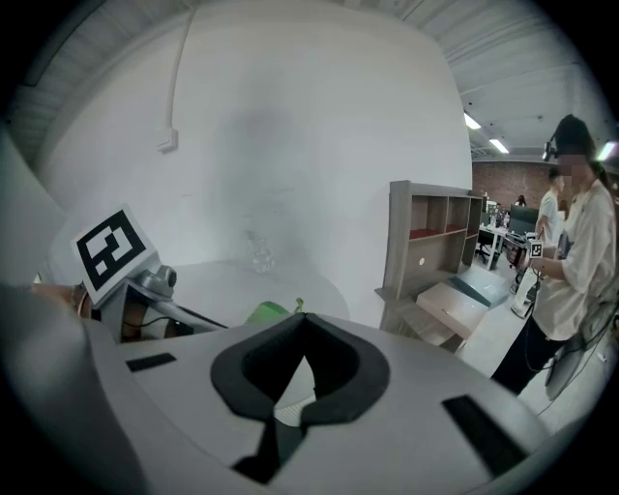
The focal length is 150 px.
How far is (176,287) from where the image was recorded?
39.9 cm

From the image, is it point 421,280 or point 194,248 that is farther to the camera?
point 421,280

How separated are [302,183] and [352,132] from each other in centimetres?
33.3

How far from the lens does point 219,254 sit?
601mm

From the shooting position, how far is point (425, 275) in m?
0.83

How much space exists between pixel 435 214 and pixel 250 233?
94.3 centimetres

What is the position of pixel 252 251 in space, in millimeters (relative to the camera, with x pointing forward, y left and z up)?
(456, 177, -31)

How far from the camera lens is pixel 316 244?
663mm

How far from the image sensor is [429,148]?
2.042ft

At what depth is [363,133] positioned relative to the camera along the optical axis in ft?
1.83

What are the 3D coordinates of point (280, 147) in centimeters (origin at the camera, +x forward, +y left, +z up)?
(52.8, 10.8, 38.5)

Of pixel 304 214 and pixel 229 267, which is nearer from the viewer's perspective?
pixel 229 267

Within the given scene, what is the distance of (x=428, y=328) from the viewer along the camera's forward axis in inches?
18.58

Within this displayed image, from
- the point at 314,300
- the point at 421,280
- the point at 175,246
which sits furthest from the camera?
the point at 421,280

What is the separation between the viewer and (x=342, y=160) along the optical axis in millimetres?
581

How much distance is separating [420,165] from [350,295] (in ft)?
2.75

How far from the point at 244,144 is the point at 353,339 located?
2.236 feet
